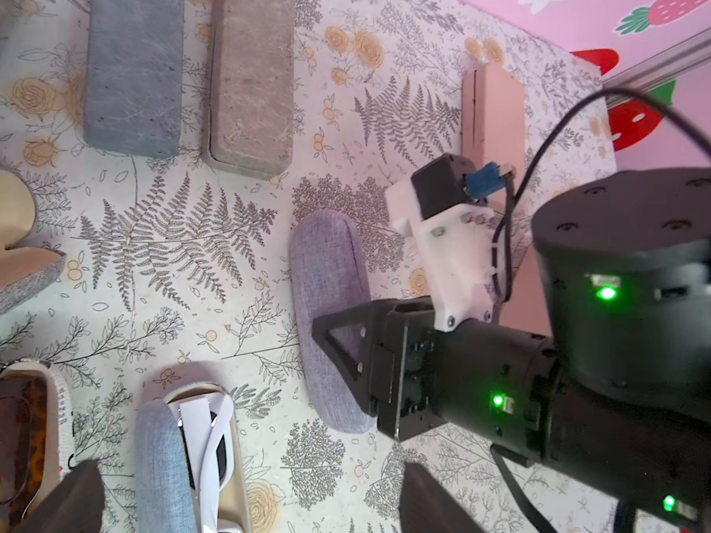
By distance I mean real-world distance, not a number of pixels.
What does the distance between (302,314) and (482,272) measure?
0.457 feet

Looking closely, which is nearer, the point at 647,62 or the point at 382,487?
the point at 382,487

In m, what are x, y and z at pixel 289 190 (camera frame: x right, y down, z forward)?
(-0.062, -0.064, 0.348)

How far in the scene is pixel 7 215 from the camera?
199 mm

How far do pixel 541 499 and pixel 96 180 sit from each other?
527mm

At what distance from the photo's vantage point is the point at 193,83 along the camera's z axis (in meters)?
0.306

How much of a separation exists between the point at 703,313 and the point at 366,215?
273 mm

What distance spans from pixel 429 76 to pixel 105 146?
0.373 metres

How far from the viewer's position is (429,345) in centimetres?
24.0

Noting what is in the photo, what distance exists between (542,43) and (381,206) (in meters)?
0.415

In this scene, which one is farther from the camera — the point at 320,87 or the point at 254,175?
the point at 320,87

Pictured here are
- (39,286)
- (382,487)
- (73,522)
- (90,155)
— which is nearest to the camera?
(73,522)

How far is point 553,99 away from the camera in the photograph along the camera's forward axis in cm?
63.5

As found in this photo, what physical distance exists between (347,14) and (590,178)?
42.8 centimetres

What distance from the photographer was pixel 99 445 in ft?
0.763

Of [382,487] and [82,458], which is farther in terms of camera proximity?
[382,487]

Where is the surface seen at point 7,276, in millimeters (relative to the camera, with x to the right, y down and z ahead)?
(-194, 6, 181)

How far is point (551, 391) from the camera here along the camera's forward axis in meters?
0.194

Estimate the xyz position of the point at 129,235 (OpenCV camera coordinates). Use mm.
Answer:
(-167, -21, 259)

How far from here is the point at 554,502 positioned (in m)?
0.492

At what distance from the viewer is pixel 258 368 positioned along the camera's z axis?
1.006ft

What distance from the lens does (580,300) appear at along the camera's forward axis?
16.1 centimetres

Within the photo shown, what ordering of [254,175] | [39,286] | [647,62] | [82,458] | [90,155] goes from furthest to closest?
1. [647,62]
2. [254,175]
3. [90,155]
4. [82,458]
5. [39,286]
